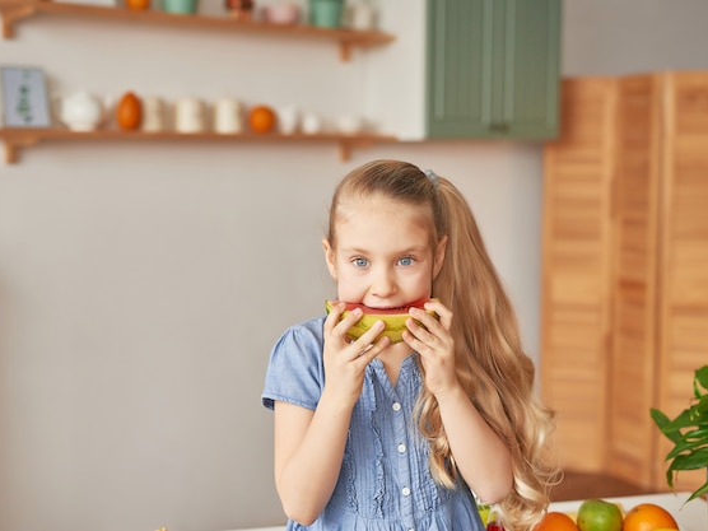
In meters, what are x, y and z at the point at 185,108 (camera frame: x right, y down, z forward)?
(-0.62, -0.58, 3.68)

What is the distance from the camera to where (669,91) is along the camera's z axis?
4277 mm

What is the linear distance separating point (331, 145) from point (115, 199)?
3.16 feet

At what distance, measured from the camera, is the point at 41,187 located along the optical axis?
3.55m

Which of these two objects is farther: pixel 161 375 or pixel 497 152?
pixel 497 152

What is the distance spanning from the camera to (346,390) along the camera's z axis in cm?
142

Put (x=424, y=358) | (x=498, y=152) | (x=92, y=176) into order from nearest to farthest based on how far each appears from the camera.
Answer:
(x=424, y=358), (x=92, y=176), (x=498, y=152)

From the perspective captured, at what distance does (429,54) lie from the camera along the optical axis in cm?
405

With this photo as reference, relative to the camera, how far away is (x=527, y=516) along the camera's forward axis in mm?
1668

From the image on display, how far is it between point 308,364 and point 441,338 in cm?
23

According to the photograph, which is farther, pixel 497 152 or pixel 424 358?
pixel 497 152

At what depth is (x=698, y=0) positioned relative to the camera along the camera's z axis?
523 centimetres

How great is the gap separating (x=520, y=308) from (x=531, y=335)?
0.47 ft

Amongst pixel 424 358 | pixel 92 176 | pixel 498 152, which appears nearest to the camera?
pixel 424 358

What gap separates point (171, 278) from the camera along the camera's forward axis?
3.86 meters

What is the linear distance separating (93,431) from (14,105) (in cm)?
122

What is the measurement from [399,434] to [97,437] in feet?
8.02

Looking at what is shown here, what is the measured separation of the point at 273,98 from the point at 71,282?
1082 millimetres

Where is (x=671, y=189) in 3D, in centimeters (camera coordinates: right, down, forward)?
(137, -33, 432)

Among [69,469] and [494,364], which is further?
[69,469]

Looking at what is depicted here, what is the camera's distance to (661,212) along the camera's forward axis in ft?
14.3

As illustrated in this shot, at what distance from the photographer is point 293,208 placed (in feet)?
13.5

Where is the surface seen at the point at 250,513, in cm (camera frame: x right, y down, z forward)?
(-43, 102, 412)
